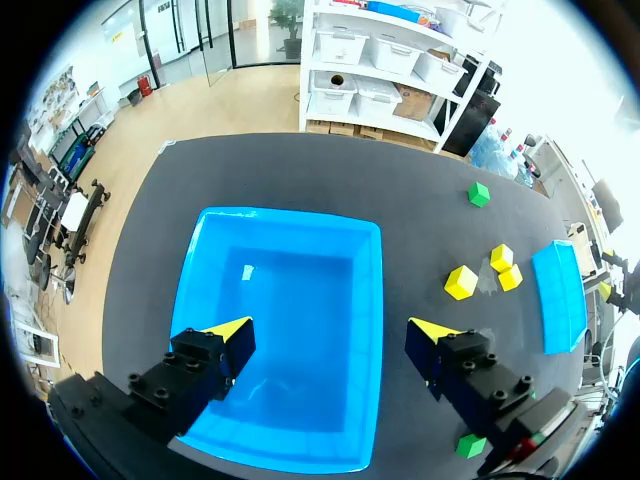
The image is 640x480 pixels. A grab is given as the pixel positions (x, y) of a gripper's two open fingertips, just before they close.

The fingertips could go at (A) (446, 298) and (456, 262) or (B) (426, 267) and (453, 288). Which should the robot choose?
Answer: A

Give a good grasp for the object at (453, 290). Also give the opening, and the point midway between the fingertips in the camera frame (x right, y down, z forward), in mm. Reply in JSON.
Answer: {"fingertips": [[443, 270], [472, 297]], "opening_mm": 64, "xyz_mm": [175, 54, 244]}

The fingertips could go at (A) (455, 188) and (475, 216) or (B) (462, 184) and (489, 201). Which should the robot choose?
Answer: B

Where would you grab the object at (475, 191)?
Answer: [[467, 184], [486, 210]]

